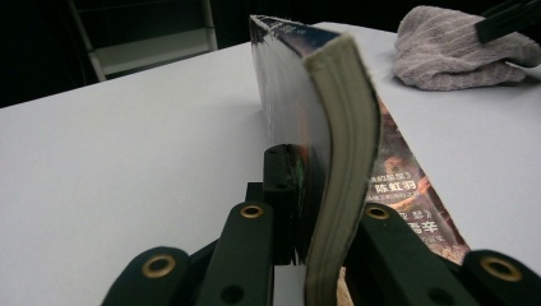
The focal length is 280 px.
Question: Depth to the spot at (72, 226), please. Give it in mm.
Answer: It's 181 mm away.

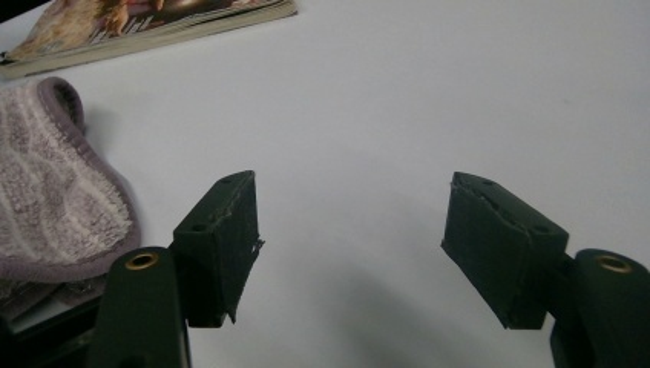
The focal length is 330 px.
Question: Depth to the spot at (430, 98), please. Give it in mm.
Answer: It's 196 mm away.

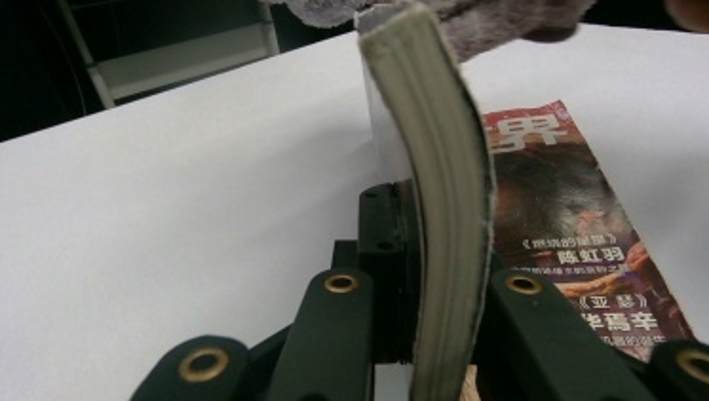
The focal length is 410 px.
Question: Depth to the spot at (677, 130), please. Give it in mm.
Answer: It's 271 mm away.

